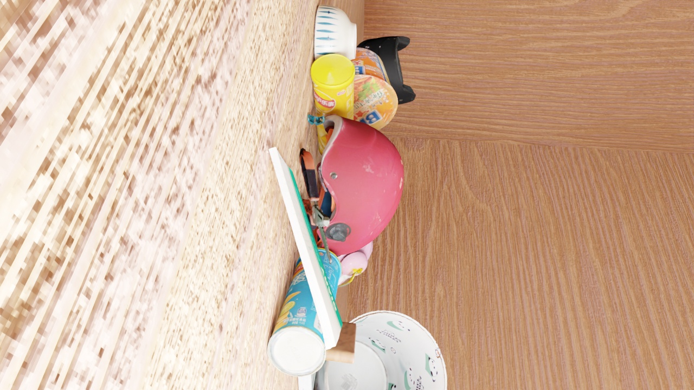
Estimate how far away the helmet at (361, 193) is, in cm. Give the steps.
Edge pixels: (339, 116), (339, 255)
Real span across the line of sight ≈ 22.9 cm
Span in the image = 255 - 116 = 139 px
Focal length ≈ 500 px
Depth = focal length * real span / span in the image = 500 * 22.9 / 139 = 82.4 cm
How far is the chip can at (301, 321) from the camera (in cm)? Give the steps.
Edge pixels: (331, 253), (290, 375)
Real span across the line of sight ≈ 17.4 cm
Span in the image = sqrt((331 - 290)^2 + (375 - 253)^2) = 129 px
Depth = focal length * real span / span in the image = 500 * 17.4 / 129 = 67.4 cm
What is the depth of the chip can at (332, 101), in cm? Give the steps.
Edge pixels: (314, 61), (323, 150)
Real span across the line of sight ≈ 15.9 cm
Span in the image = sqrt((323 - 314)^2 + (150 - 61)^2) = 89 px
Depth = focal length * real span / span in the image = 500 * 15.9 / 89 = 89.3 cm
